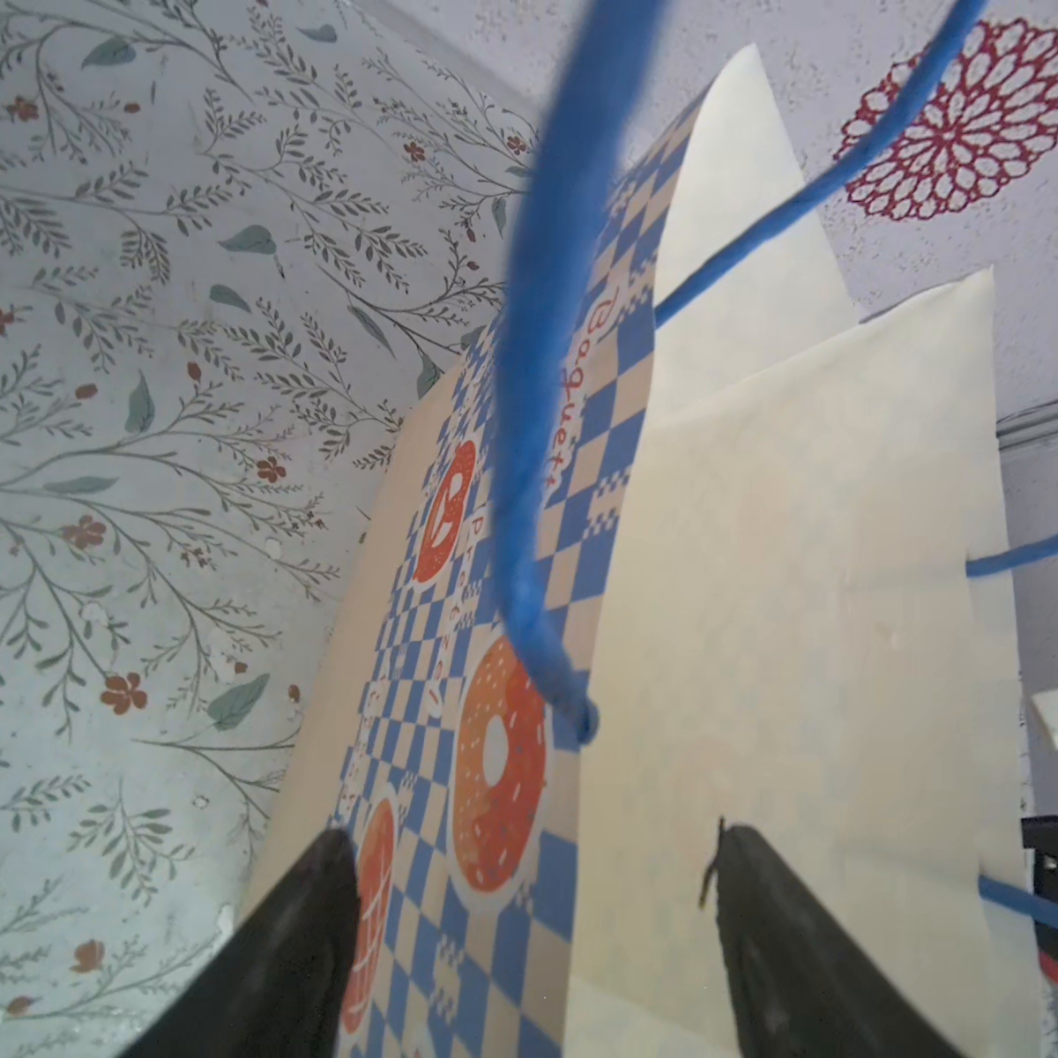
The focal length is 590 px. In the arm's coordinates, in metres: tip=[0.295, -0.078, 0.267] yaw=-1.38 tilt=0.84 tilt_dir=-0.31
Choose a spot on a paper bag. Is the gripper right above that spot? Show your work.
Paper bag: at (543, 923)
Where the gripper would land: (530, 862)
Gap right in the picture ≈ -0.001 m
Gap up in the picture ≈ -0.007 m
Picture right, in the arm's axes = (cos(yaw), sin(yaw)) = (cos(-1.38), sin(-1.38)) = (0.190, -0.982)
Picture up, in the arm's axes = (-sin(yaw), cos(yaw)) = (0.982, 0.190)
Move = gap right * picture right + gap up * picture up = -0.001 * (0.190, -0.982) + (-0.007) * (0.982, 0.190) = (-0.007, 0.000) m
Target = tip + move = (0.295, -0.078) + (-0.007, 0.000) = (0.288, -0.078) m
Distance to move = sqrt((-0.007)^2 + 0.000^2) = 0.007 m
Lined up (within 0.02 m)? 0.007 < 0.02, so yes
